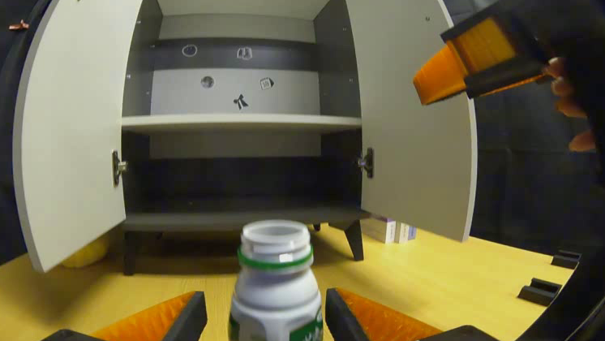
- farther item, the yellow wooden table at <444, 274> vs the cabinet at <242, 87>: The cabinet.
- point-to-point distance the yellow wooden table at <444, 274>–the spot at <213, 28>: 96.3 centimeters.
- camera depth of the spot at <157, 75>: 62.7 centimeters.
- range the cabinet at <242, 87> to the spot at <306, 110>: 20.7 centimeters.
